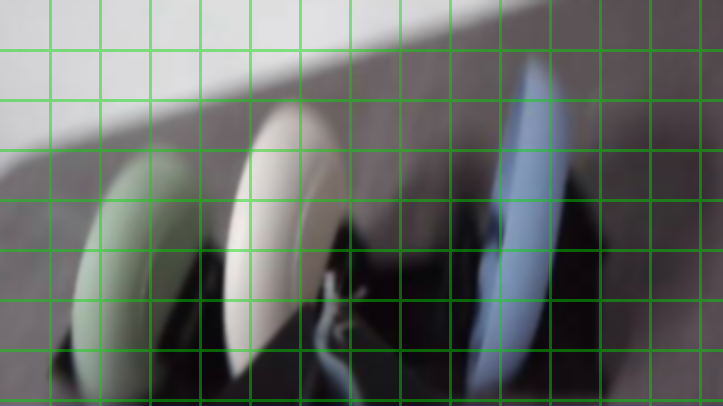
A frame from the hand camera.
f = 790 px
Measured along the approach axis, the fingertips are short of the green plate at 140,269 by 36.7 cm.
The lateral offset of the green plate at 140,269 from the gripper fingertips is 12.8 cm to the left.
